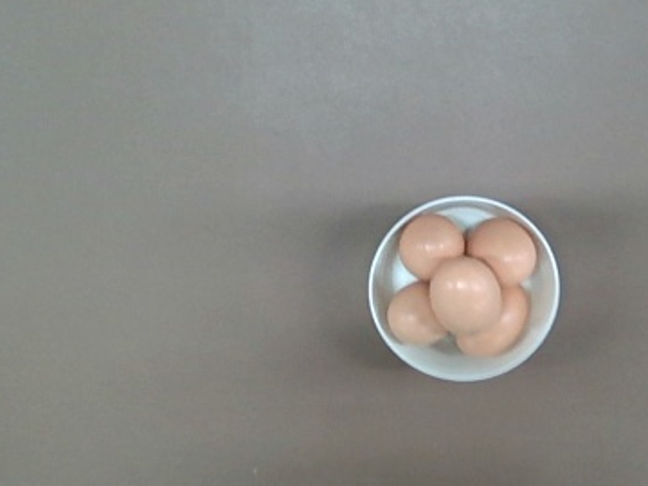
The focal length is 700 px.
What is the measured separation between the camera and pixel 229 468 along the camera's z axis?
0.532 meters

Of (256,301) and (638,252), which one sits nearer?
(638,252)

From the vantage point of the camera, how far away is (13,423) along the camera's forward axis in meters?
0.550

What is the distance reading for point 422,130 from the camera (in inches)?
18.17

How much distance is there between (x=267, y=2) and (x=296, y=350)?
23.5 centimetres

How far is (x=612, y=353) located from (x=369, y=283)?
7.28 inches

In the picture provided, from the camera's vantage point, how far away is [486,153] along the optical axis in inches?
18.03

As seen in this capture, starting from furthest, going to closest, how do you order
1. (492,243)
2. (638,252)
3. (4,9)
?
1. (4,9)
2. (638,252)
3. (492,243)

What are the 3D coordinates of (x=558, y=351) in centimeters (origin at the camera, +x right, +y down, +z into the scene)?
(16.7, 7.8, 47.7)

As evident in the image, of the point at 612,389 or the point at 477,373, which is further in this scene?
the point at 612,389

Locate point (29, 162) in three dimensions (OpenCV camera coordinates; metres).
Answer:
(-0.198, -0.054, 0.506)

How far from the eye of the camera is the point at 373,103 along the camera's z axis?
463 mm

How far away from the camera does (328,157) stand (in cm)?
47.5

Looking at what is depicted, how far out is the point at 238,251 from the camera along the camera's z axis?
49.7 cm

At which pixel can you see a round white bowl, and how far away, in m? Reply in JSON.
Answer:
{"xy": [377, 292], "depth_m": 0.450}

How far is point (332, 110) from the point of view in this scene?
0.468 metres

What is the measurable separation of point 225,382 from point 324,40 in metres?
0.250

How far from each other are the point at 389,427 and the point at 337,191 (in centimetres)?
17.7
